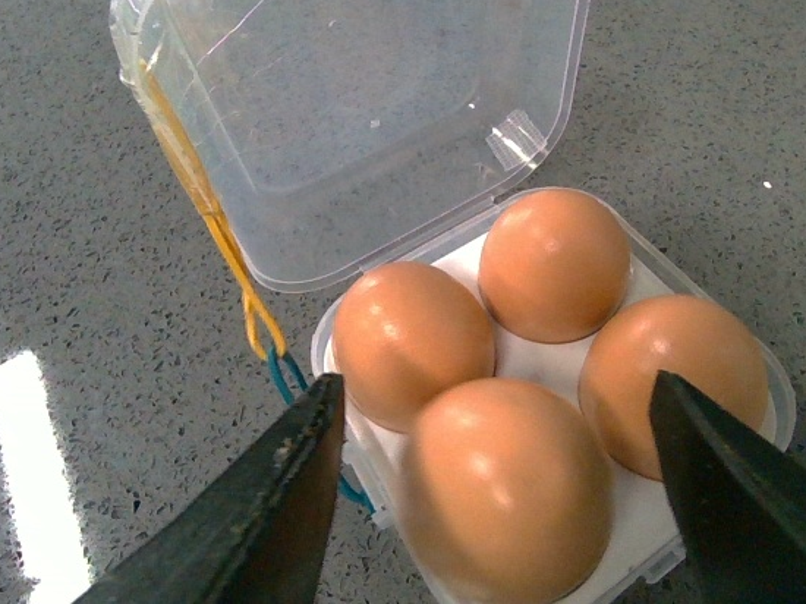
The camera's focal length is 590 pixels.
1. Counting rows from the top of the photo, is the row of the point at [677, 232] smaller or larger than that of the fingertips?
The row number is smaller for the point at [677, 232].
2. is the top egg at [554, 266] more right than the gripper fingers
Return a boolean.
True
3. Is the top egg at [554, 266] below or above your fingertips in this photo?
The top egg at [554, 266] appears above the fingertips in the photo.
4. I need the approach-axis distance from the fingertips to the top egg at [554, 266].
50 mm in the pointing direction.
